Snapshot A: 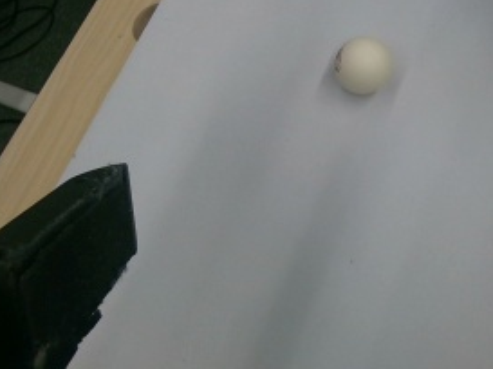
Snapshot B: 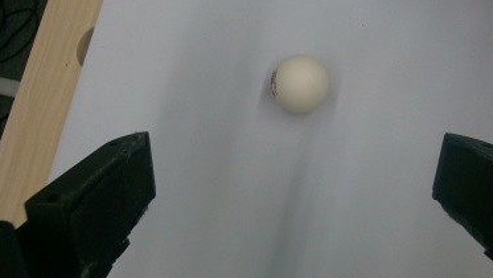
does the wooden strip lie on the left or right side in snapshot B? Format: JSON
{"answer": "left"}
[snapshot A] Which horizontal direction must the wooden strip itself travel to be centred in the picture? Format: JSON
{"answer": "right"}
